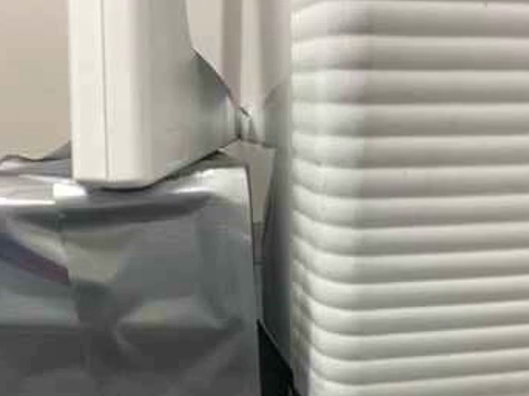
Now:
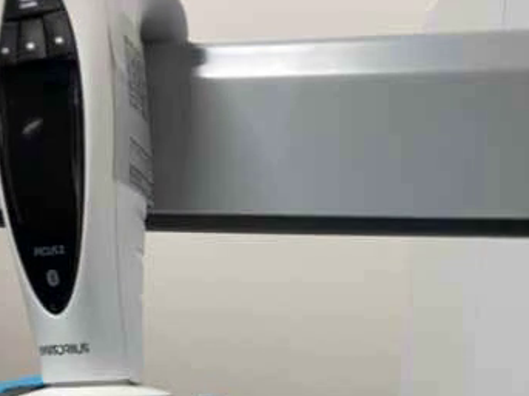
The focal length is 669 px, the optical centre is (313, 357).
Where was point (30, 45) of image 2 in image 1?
out of view
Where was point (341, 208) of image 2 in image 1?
out of view
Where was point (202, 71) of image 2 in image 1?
out of view
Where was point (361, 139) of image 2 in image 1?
out of view
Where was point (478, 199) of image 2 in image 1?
out of view
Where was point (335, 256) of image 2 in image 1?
out of view
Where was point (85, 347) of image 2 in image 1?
out of view
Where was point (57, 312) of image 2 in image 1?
out of view
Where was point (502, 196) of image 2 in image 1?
out of view
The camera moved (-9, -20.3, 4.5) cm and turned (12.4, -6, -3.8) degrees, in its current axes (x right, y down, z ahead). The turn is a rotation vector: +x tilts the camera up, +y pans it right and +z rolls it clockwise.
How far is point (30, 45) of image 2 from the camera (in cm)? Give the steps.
In image 1: out of view, so can't triangulate
Estimated depth ≈ 11.6 cm
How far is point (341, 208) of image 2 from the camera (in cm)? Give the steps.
In image 1: out of view, so can't triangulate
Estimated depth ≈ 17.2 cm
